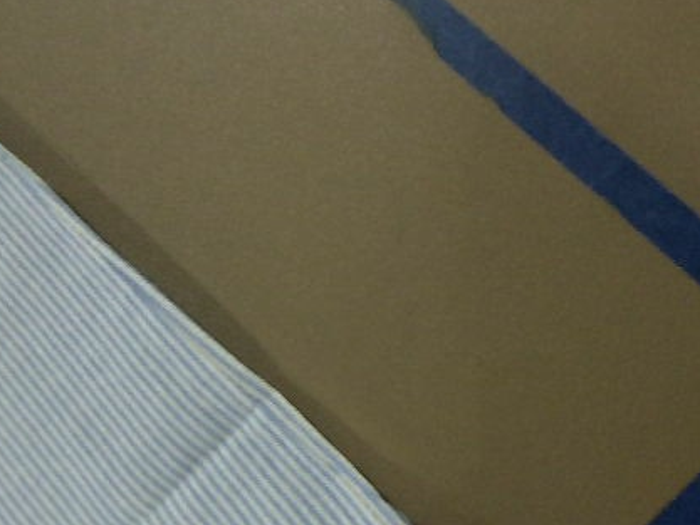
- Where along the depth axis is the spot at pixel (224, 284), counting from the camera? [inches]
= 7.0
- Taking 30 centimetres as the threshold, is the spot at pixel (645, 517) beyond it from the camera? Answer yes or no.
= no
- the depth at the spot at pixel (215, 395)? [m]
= 0.174
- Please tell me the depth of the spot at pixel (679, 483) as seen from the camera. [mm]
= 150
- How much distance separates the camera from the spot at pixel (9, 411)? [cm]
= 18.9
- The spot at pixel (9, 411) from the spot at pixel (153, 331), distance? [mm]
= 43
